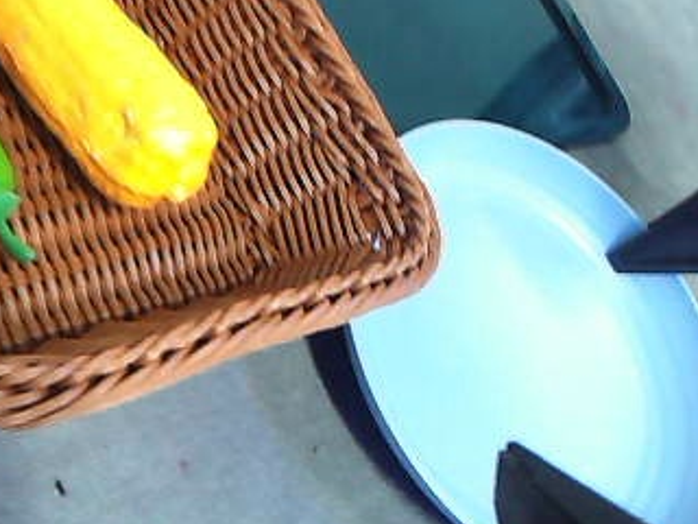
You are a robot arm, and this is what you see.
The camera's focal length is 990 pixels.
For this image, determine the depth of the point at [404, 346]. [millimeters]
approx. 401 mm

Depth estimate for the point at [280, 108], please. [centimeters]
approx. 37.0 cm

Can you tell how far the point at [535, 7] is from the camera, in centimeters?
approx. 58.4 cm

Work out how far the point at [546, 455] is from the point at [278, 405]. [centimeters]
approx. 12.3 cm

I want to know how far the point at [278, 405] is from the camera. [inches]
approx. 14.0 in

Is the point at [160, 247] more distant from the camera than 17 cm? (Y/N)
Y

